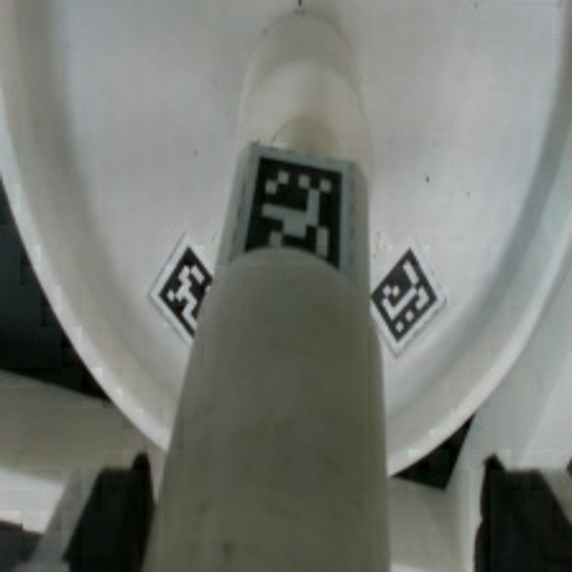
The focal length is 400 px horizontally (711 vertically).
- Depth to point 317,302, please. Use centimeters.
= 7.5
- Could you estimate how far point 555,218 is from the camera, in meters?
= 0.146
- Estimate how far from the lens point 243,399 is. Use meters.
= 0.065
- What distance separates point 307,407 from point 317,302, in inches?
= 0.5
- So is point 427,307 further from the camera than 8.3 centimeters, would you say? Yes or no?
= yes
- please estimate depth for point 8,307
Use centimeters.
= 17.3
